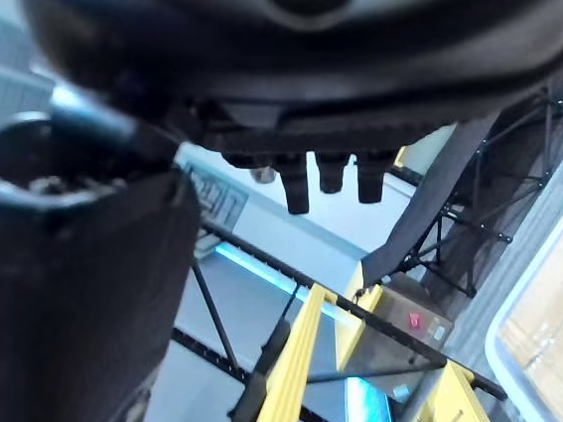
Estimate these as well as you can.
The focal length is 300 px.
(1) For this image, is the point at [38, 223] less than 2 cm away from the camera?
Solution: Nope
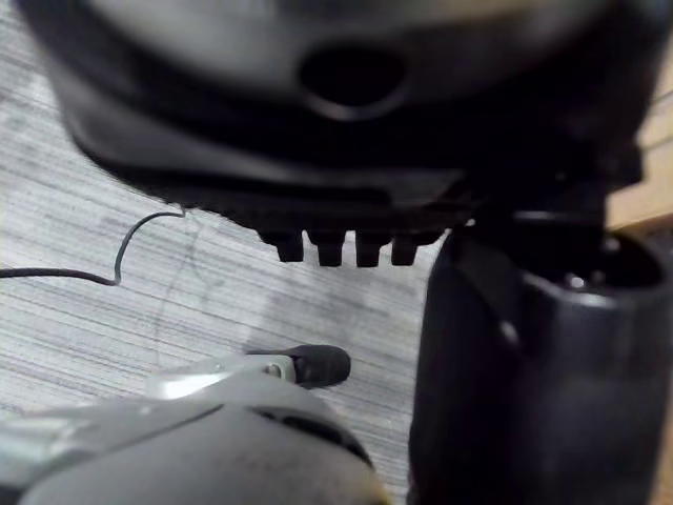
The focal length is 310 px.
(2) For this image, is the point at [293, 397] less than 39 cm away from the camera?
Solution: Yep
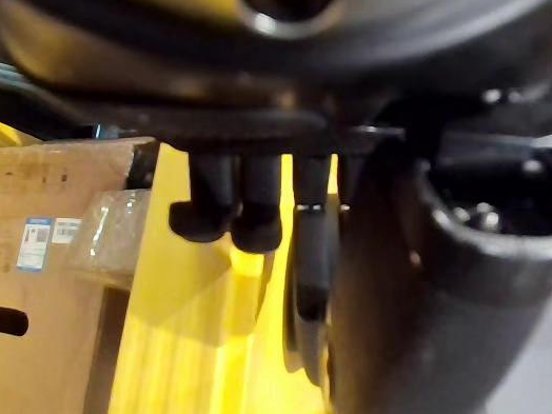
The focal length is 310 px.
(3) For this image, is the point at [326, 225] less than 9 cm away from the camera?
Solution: Nope
